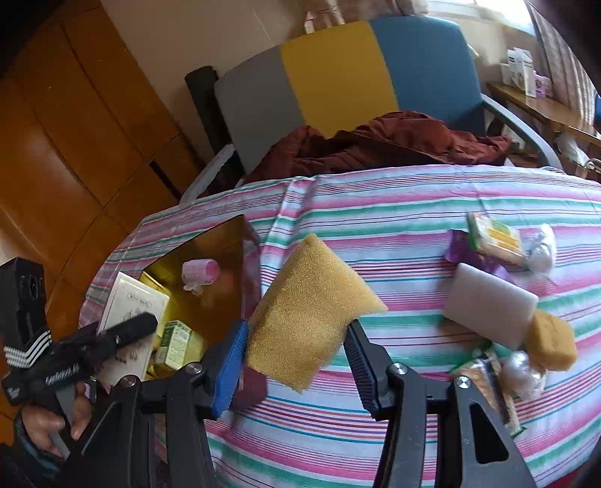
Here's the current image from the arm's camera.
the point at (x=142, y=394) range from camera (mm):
60
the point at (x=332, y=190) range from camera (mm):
403
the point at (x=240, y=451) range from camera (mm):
188
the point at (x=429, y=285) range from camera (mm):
235
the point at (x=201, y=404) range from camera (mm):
60
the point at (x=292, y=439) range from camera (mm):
182
